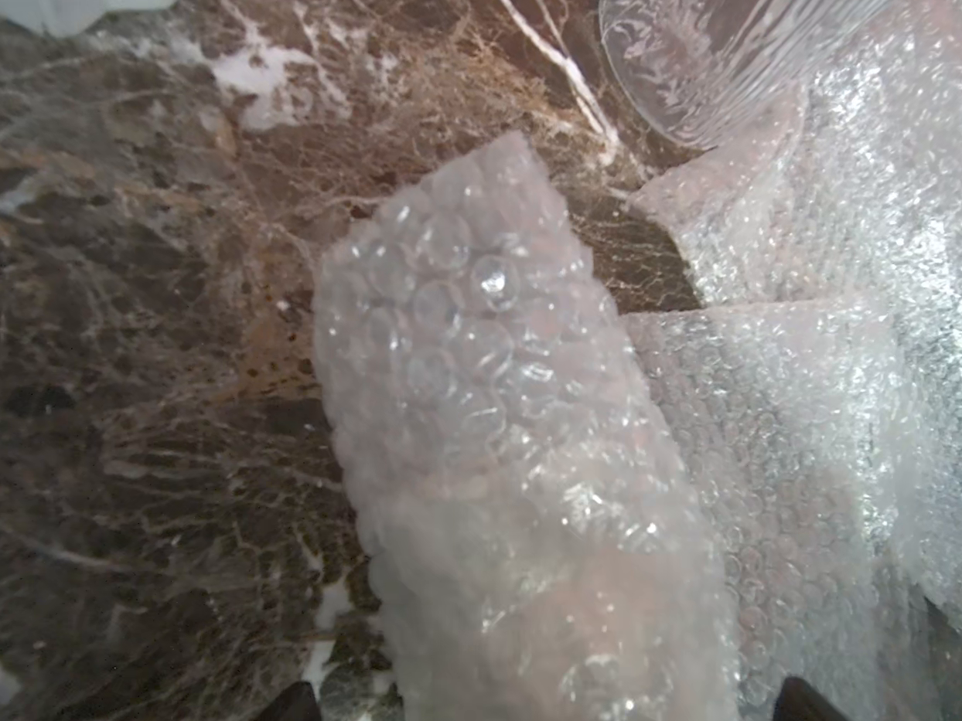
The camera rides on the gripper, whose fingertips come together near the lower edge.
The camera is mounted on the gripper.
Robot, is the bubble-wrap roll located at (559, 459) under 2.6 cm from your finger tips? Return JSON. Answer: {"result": false}
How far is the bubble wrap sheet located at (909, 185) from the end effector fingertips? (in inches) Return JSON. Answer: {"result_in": 12.5}
